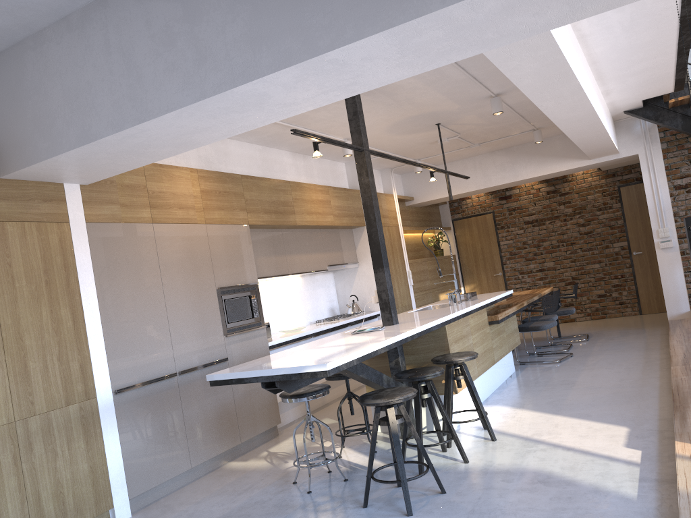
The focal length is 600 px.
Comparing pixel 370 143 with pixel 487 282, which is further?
pixel 487 282

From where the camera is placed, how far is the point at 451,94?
18.3ft

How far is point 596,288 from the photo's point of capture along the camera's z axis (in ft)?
32.7

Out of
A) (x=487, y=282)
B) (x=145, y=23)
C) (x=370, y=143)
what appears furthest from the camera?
(x=487, y=282)

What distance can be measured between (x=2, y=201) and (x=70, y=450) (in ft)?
5.11

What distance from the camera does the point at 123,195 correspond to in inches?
171

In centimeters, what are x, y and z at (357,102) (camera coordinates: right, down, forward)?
(10, -133, 480)

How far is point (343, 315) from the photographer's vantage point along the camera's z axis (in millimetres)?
7445

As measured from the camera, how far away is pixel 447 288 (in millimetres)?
10254

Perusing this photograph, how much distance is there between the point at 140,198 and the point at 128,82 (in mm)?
1607

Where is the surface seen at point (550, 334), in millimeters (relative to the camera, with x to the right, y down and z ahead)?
(2946, 960, 8607)

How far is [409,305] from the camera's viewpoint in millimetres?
8706

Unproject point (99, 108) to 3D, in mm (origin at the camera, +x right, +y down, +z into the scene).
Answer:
(-1281, -830, 3117)

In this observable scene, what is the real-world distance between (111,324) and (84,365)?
0.34 metres

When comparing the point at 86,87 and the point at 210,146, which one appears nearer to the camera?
the point at 86,87

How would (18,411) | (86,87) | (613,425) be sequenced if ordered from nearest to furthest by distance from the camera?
(86,87) < (18,411) < (613,425)

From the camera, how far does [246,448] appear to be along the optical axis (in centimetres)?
517

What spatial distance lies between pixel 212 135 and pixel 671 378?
4.41m

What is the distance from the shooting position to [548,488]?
10.8 feet

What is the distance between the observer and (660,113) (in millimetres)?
7448

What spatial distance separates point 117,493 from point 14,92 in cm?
256

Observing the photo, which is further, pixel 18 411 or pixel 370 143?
pixel 370 143

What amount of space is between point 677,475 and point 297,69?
8.70 feet
